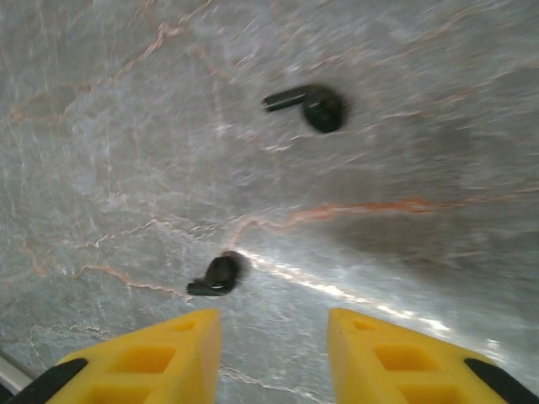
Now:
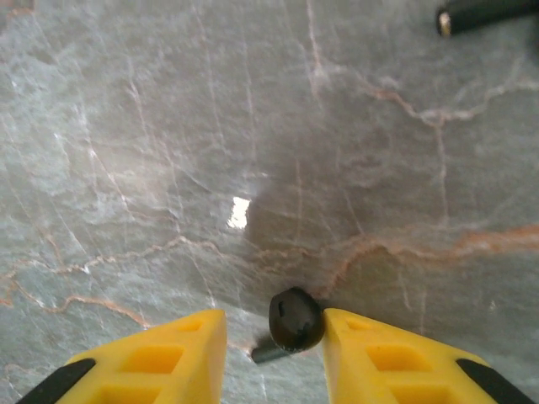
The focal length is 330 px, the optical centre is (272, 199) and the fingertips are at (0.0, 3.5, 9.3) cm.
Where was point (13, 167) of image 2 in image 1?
[64, 177]
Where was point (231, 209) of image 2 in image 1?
[180, 201]
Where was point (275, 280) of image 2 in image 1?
[202, 245]
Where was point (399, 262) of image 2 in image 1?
[263, 230]
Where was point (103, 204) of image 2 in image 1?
[112, 199]
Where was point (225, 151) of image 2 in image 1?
[178, 167]
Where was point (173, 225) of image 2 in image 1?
[149, 212]
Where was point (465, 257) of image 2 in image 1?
[293, 226]
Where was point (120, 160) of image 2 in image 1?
[124, 172]
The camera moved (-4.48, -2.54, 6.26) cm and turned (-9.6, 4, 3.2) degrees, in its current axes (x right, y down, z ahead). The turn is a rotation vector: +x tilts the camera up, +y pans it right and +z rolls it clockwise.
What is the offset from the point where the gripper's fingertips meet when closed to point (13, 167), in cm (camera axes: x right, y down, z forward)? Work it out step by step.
In image 1: (64, 177)
Lens distortion: small
Without the rotation = (64, 177) rotated by (9.6, -4, -3.2) degrees = (22, 131)
Shift in y = 131 − 167 = -36 px
Pixels from centre = 131 − 199 = -68 px
Depth = (focal length × move down − pixels from centre × move ahead) ÷ shift = (330 × (-2.54) − (-68) × 6.26) ÷ (-36) = (-838.2 − (-425.68)) ÷ (-36) = -412.52 ÷ (-36) = 11.5 cm
Right of the camera ≈ -9.2 cm
Down from the camera ≈ -1.1 cm
Offset = (right, down, depth) − fingertips = (-9.2, -1.1, 11.5) − (0.0, 3.5, 9.3) = (-9.2, -4.6, 2.2) cm
Between the fingers? no
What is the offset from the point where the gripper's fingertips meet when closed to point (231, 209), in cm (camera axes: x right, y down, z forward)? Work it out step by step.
In image 1: (180, 201)
Lens distortion: small
Without the rotation = (180, 201) rotated by (9.6, -4, -3.2) degrees = (152, 151)
Shift in x = 152 − 231 = -79 px
Pixels from centre = 152 − 272 = -120 px
Depth = (focal length × move right − pixels from centre × move ahead) ÷ shift = (330 × (-4.48) − (-120) × 6.26) ÷ (-79) = (-1478.4 − (-751.2)) ÷ (-79) = -727.2 ÷ (-79) = 9.2 cm
Right of the camera = (x − centre x) × depth ÷ focal length = (231 − 272) × 9.2 ÷ 330 = -1.1 cm
Down from the camera = (y − centre y) × depth ÷ focal length = (209 − 199) × 9.2 ÷ 330 = 0.3 cm
Offset = (right, down, depth) − fingertips = (-1.1, 0.3, 9.2) − (0.0, 3.5, 9.3) = (-1.1, -3.2, -0.1) cm
Between the fingers? no
